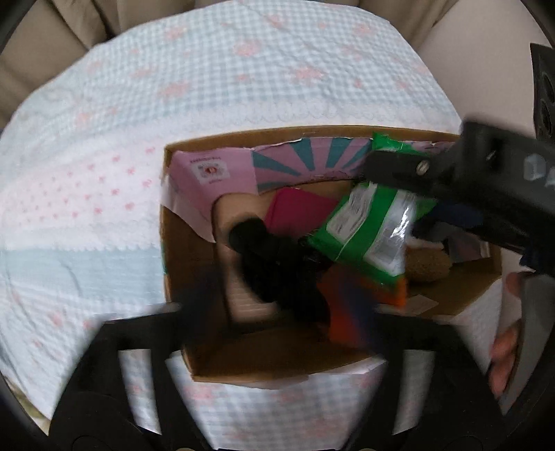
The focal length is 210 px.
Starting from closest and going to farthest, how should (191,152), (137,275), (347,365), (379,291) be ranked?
1. (347,365)
2. (379,291)
3. (191,152)
4. (137,275)

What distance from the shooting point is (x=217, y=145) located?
0.151m

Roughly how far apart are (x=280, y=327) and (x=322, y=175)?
0.163 meters

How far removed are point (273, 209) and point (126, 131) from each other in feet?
0.859

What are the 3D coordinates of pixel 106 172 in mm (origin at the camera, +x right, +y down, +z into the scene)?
(-249, -60, 232)

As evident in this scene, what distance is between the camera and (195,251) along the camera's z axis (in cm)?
17.0

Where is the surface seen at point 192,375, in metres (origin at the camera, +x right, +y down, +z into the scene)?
(-0.058, 0.109, 0.105)

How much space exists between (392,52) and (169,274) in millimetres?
559

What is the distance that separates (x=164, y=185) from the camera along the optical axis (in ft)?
0.452

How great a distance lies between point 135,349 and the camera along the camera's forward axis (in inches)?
2.10

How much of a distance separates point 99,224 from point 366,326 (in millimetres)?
316

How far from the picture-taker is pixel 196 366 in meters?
0.113

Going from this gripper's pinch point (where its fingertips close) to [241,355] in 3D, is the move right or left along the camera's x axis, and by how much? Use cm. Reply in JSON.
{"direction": "left", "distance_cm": 2.8}

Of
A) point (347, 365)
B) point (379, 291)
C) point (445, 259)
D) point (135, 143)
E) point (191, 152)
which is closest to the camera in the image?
point (347, 365)

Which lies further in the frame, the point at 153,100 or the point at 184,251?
the point at 153,100

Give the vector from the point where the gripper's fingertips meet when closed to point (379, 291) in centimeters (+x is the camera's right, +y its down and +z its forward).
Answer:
(7.1, 1.9, 0.0)

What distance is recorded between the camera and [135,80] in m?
0.274

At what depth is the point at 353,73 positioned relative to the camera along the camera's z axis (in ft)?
0.983

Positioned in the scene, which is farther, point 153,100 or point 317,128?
point 153,100

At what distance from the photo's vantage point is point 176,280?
13.3cm

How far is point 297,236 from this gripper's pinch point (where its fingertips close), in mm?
62

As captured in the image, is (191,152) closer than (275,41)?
Yes

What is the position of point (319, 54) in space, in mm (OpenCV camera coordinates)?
(76, -287, 302)

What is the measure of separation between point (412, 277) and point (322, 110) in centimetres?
24.4

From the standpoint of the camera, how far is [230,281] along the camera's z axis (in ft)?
0.693

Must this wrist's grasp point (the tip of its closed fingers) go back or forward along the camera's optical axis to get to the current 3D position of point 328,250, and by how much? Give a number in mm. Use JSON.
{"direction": "forward", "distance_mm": 32}

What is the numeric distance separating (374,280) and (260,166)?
0.129 metres
